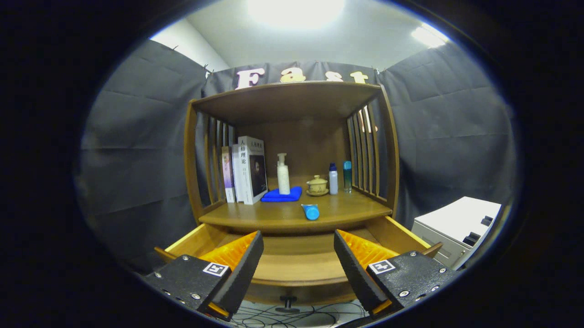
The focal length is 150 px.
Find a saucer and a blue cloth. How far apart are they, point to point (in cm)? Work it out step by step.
Saucer: pixel (313, 194), depth ≈ 56.3 cm
Blue cloth: pixel (272, 196), depth ≈ 53.4 cm
Offset across the image ≈ 15.1 cm
Depth offset = 56.3 − 53.4 = 2.9 cm
Distance = √(offset across the image² + depth offset²) = √(15.1² + 2.9²) = 15.4 cm
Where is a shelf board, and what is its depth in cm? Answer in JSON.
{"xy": [270, 103], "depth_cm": 42.9}
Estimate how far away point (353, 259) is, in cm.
8.2
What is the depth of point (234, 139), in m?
0.656
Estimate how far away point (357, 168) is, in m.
0.632
